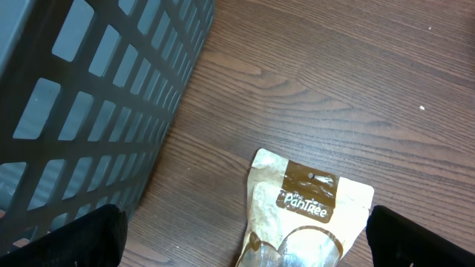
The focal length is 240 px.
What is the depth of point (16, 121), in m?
0.092
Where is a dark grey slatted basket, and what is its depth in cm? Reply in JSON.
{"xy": [99, 55], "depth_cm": 12.3}
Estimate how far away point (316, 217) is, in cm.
30.1
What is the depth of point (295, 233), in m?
0.301
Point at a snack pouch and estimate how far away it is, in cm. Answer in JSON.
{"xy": [309, 205], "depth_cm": 30.0}
